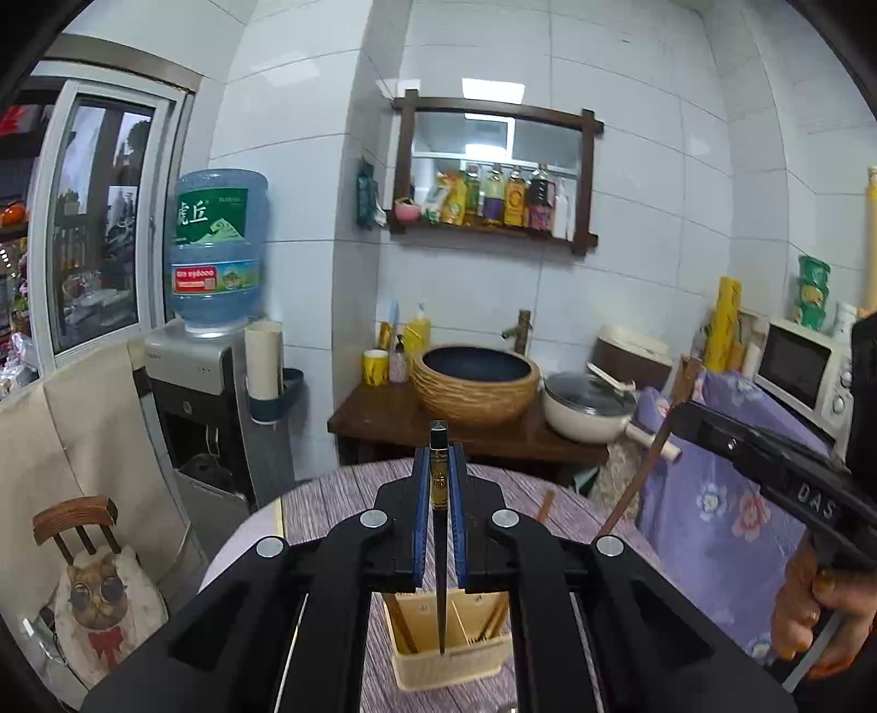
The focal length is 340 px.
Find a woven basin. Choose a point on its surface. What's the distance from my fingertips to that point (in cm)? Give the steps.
Where the fingertips would meet: pixel (439, 456), depth ~ 13.1 cm
Woven basin: pixel (467, 384), depth ~ 84.4 cm
Ahead = object depth - fingertip depth = 84.4 - 13.1 = 71.3 cm
Right of the fingertips ~ 7.0 cm
Down from the fingertips ~ 0.6 cm
Straight-line distance = sqrt(ahead**2 + right**2 + down**2) = sqrt(71.3**2 + 7.0**2 + 0.6**2) = 71.6 cm
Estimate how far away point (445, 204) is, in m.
1.02
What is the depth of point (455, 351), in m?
1.14
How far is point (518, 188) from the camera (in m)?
0.98
